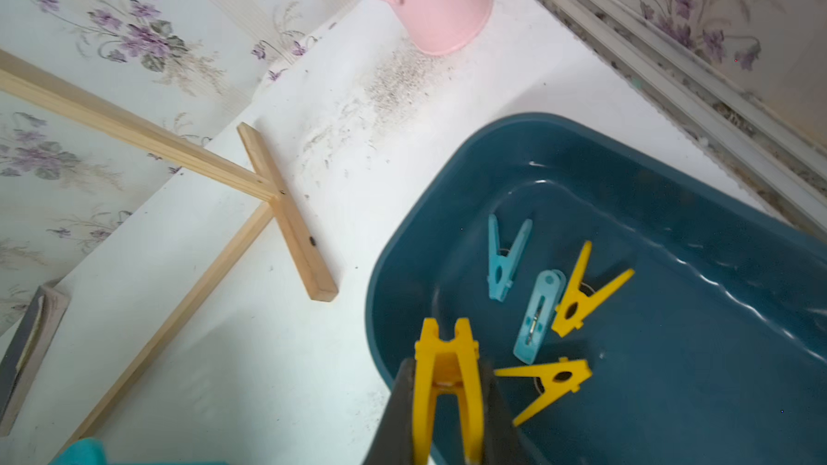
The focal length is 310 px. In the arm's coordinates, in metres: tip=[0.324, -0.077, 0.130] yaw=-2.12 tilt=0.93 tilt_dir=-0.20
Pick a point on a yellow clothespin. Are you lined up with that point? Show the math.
Yellow clothespin: at (562, 374)
Spot straight below the gripper: (449, 378)
Gap right in the picture ≈ 0.020 m
Gap up in the picture ≈ -0.008 m
Picture right, in the arm's axes = (cos(yaw), sin(yaw)) = (cos(-2.12), sin(-2.12)) = (-0.522, -0.853)
Picture up, in the arm's axes = (-sin(yaw), cos(yaw)) = (0.853, -0.522)
Move = gap right * picture right + gap up * picture up = 0.020 * (-0.522, -0.853) + (-0.008) * (0.853, -0.522) = (-0.017, -0.013) m
Target = tip + move = (0.324, -0.077) + (-0.017, -0.013) = (0.307, -0.090) m
Length of the move = sqrt((-0.017)^2 + (-0.013)^2) = 0.021 m
Lined up (within 0.02 m)? 0.021 >= 0.02, so no
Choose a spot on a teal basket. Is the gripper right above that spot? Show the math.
Teal basket: at (81, 463)
Spot straight below the gripper: (449, 378)
Gap right in the picture ≈ -0.244 m
Gap up in the picture ≈ -0.055 m
Picture right, in the arm's axes = (cos(yaw), sin(yaw)) = (cos(-2.12), sin(-2.12)) = (-0.522, -0.853)
Picture up, in the arm's axes = (-sin(yaw), cos(yaw)) = (0.853, -0.522)
Move = gap right * picture right + gap up * picture up = -0.244 * (-0.522, -0.853) + (-0.055) * (0.853, -0.522) = (0.080, 0.237) m
Target = tip + move = (0.324, -0.077) + (0.080, 0.237) = (0.404, 0.160) m
Length of the move = sqrt(0.080^2 + 0.237^2) = 0.250 m
Lined up (within 0.02 m)? 0.250 >= 0.02, so no
